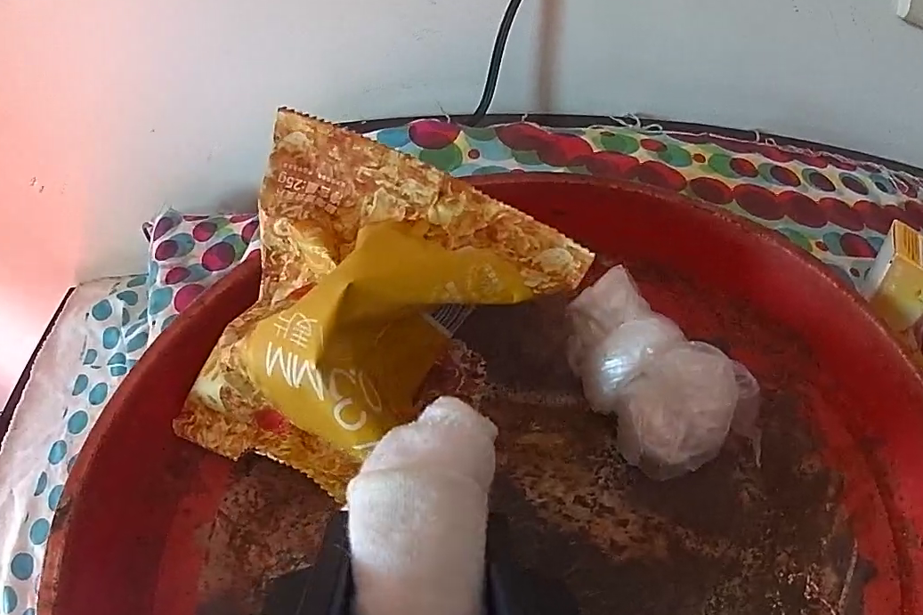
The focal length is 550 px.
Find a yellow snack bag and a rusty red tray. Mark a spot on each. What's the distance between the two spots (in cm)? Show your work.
Yellow snack bag: pixel (370, 238), depth: about 16.4 cm
Rusty red tray: pixel (840, 554), depth: about 14.7 cm
Gap in the image plane: about 20.1 cm
Depth gap = 16.4 - 14.7 = 1.7 cm
Distance = sqrt(gap in the image plane^2 + depth gap^2) = sqrt(20.1^2 + 1.7^2) = 20.2 cm
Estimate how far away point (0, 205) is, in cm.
45.9
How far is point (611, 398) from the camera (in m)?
0.175
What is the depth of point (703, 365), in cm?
15.5
